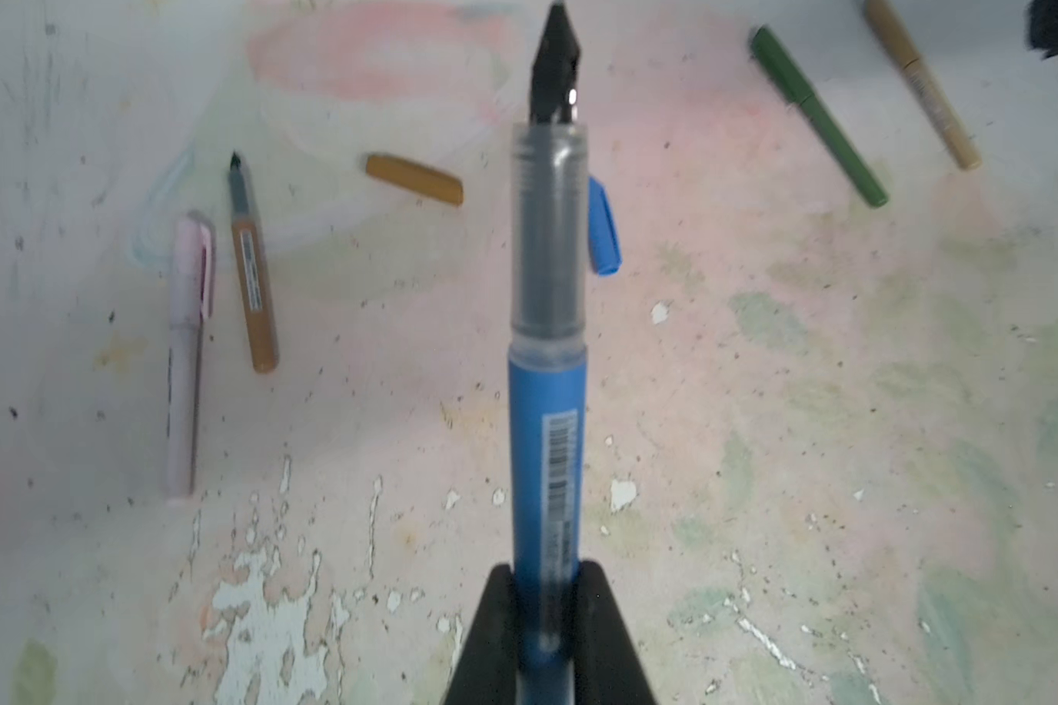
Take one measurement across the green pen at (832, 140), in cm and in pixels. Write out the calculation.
Actual span ≈ 13.8 cm
Edge pixels: (754, 31), (880, 206)
Span in the image = √((880 - 754)² + (206 - 31)²) = 216 px
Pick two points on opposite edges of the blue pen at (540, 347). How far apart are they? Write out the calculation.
Actual span ≈ 1.0 cm
Edge pixels: (510, 347), (585, 348)
Span in the image = √((585 - 510)² + (348 - 347)²) = 75 px
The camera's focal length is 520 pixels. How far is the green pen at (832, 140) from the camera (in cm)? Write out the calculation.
Depth = focal length · actual span / span in the image = 520 · 13.8 / 216 = 33.2 cm
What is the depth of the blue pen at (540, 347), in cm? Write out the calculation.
Depth = focal length · actual span / span in the image = 520 · 1.0 / 75 = 6.9 cm
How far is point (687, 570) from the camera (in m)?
0.258
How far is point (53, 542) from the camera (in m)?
0.238
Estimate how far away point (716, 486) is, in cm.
27.1
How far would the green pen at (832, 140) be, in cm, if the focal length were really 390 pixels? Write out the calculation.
Depth = focal length · actual span / span in the image = 390 · 13.8 / 216 = 24.9 cm
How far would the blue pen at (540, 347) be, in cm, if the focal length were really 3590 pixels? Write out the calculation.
Depth = focal length · actual span / span in the image = 3590 · 1.0 / 75 = 47.9 cm
